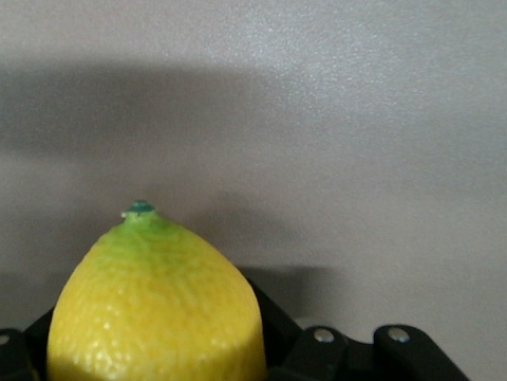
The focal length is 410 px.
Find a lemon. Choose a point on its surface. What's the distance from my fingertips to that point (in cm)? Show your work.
Where the fingertips would meet: at (171, 287), depth ≈ 16.4 cm
Lemon: at (157, 313), depth ≈ 9.6 cm
Forward = object depth - fingertip depth = 9.6 - 16.4 = -6.8 cm
Right of the fingertips ≈ 0.1 cm
Down from the fingertips ≈ -1.9 cm
Straight-line distance = sqrt(forward^2 + right^2 + down^2) = sqrt((-6.8)^2 + 0.1^2 + (-1.9)^2) = 7.1 cm
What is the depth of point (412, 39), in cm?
13.7
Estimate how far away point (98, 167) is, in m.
0.144
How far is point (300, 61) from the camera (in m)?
0.138
